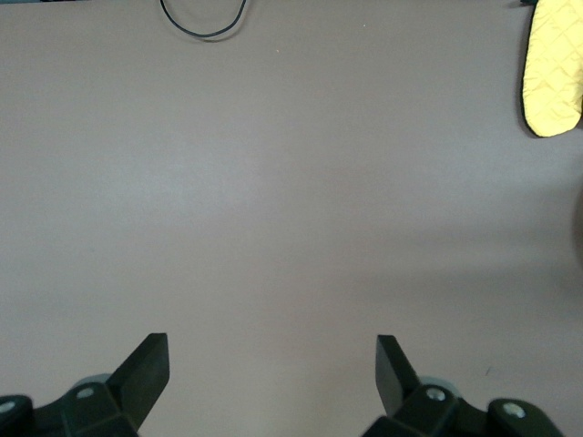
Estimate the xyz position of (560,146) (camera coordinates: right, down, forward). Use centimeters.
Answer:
(46.3, -13.3, 60.9)

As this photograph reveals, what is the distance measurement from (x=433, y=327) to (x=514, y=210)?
250 mm

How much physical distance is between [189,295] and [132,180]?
0.23m

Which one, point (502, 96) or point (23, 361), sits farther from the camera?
point (23, 361)

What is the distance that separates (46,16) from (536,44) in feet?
2.79

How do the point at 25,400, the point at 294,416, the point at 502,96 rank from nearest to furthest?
the point at 25,400 → the point at 502,96 → the point at 294,416

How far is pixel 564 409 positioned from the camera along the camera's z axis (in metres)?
0.63

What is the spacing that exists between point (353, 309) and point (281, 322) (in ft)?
0.44

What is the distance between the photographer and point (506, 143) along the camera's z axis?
0.61 m

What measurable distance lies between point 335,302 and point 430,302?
16.9 cm

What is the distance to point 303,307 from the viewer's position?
2.079ft

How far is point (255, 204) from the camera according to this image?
626 mm

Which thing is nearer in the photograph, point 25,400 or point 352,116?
point 25,400

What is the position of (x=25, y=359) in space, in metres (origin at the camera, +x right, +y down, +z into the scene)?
(-0.502, 0.256, 0.655)

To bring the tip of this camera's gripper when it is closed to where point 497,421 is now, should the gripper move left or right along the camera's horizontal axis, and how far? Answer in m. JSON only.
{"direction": "right", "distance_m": 0.065}

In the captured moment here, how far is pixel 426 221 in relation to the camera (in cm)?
62.0

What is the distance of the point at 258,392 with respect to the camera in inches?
25.41

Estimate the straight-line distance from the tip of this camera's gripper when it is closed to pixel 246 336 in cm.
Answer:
50.3

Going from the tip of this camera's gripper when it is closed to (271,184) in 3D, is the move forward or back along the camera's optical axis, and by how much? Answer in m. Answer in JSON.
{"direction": "forward", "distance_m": 0.459}

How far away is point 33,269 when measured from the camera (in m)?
0.65

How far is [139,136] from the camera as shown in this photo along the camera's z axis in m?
0.63

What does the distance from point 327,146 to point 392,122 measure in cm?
12.0

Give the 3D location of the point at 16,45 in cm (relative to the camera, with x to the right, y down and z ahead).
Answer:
(-49.3, -31.5, 62.4)

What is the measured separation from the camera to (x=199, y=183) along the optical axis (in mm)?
627

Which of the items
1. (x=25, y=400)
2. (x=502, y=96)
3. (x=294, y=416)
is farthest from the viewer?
(x=294, y=416)

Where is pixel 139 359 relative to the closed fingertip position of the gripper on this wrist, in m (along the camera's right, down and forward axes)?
(-0.045, -0.013, -0.039)

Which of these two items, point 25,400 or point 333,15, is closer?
point 25,400
